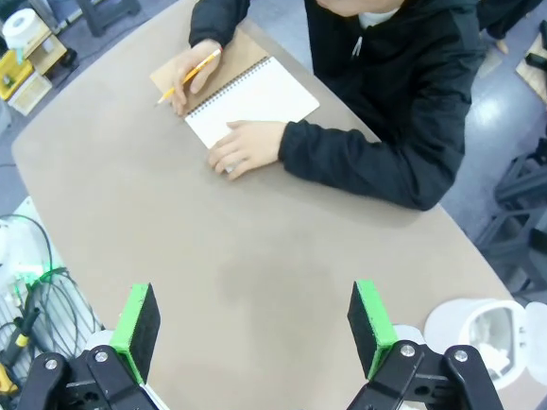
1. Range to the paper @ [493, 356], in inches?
The camera is 15.5 in from the paper @ [493, 356].
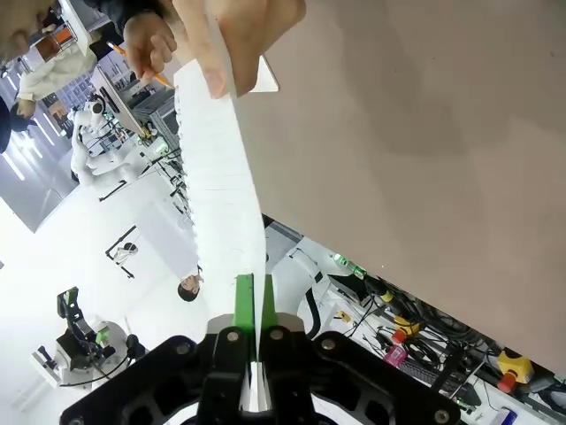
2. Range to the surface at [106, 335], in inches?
The camera is 18.5 in from the surface at [106, 335].
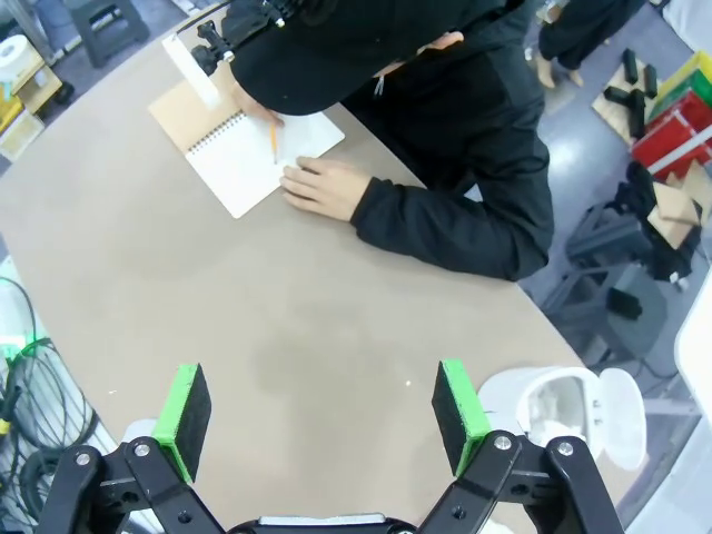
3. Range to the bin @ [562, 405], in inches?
The camera is 18.6 in from the bin @ [562, 405].
